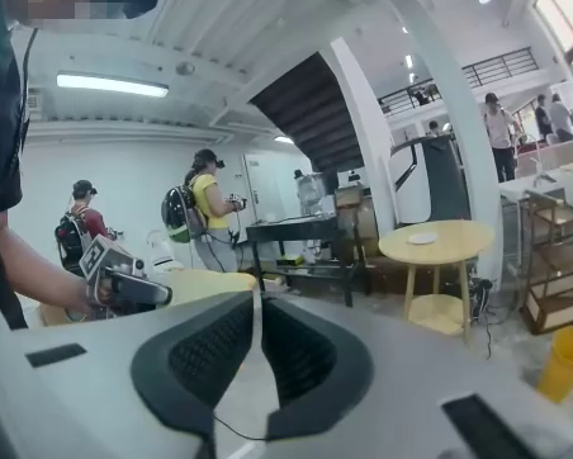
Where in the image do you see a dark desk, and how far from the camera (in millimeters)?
[290, 233], 1495 millimeters

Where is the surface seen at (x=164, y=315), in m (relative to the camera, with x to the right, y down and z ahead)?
(-0.051, 0.039, 0.071)

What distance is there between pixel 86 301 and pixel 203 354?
0.337 meters

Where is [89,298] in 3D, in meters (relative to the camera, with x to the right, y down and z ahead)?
(-0.318, 0.133, 0.218)

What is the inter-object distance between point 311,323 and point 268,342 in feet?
0.130

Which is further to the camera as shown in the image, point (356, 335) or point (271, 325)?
point (271, 325)

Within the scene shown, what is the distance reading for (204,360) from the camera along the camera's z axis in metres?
0.073

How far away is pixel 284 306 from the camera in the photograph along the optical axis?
0.096m

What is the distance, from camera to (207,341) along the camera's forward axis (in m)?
0.074

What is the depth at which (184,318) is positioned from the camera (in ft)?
0.238

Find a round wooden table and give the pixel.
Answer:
[443,246]

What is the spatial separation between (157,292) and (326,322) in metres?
0.247

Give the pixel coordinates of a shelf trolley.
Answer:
(571, 256)

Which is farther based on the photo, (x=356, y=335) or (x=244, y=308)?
(x=244, y=308)

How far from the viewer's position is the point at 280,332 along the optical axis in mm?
93

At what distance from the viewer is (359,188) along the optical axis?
6.429ft

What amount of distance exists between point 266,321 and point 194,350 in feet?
0.147

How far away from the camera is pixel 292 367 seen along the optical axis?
87 millimetres

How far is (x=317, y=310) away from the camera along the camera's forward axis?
9.0 cm

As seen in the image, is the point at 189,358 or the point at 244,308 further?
the point at 244,308

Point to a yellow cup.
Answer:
[568,364]
